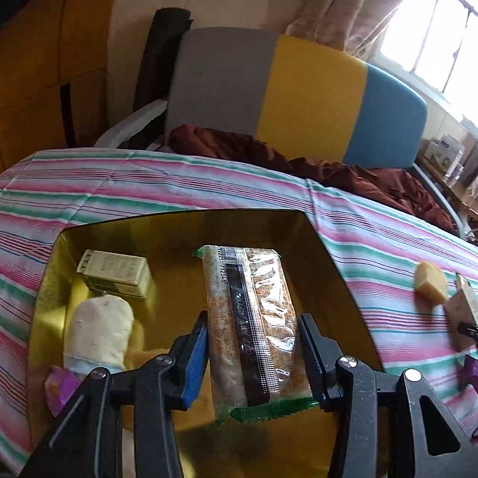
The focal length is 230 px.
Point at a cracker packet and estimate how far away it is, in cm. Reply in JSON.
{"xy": [259, 379], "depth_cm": 8.3}
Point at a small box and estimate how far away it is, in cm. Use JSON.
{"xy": [113, 273], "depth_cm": 17.4}
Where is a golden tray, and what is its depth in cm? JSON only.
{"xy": [292, 446], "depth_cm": 13.7}
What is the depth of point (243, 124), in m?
0.753
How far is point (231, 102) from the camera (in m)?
0.695
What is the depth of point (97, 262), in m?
0.175
